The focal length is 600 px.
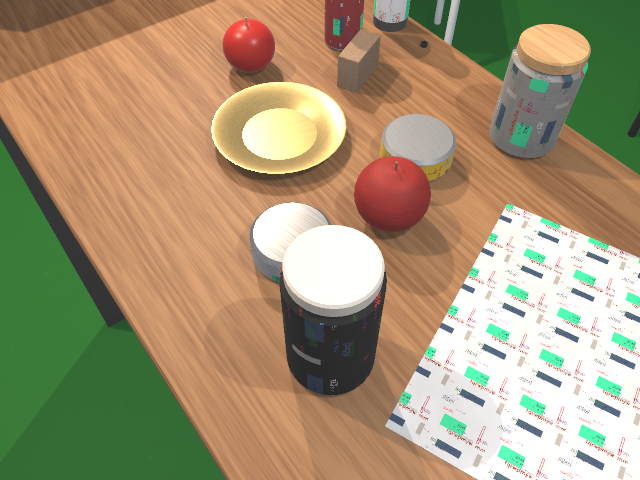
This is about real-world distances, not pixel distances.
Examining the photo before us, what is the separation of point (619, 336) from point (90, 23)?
2.653ft

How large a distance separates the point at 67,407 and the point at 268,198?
1096 millimetres

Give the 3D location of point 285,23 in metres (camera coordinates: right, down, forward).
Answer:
(-0.051, -0.319, 0.883)

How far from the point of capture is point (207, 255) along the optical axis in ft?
2.062

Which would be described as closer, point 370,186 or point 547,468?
point 547,468

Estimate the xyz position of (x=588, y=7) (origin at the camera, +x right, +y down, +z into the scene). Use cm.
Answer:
(114.7, -99.3, 256.2)

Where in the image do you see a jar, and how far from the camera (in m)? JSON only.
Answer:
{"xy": [332, 307], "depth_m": 0.417}

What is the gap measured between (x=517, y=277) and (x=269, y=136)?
333mm

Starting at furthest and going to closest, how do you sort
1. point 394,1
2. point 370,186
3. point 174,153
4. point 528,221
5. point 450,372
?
point 394,1 > point 174,153 > point 528,221 > point 370,186 > point 450,372

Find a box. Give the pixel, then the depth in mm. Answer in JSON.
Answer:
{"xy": [358, 60], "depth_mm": 751}

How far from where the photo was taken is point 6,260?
1761 mm

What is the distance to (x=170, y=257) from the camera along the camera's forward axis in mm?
627

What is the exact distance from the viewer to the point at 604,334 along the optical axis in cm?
57.2

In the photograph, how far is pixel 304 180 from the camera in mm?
693

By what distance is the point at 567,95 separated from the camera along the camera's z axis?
638mm

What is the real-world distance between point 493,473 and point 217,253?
0.336 m

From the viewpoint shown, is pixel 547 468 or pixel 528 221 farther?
pixel 528 221

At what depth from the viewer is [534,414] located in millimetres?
525

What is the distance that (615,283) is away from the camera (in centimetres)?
60.7
